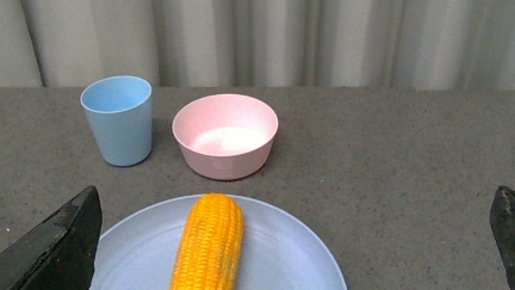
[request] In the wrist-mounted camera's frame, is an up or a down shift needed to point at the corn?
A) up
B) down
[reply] B)
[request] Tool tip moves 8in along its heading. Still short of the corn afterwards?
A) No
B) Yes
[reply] A)
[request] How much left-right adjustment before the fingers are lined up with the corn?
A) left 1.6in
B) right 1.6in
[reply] A)
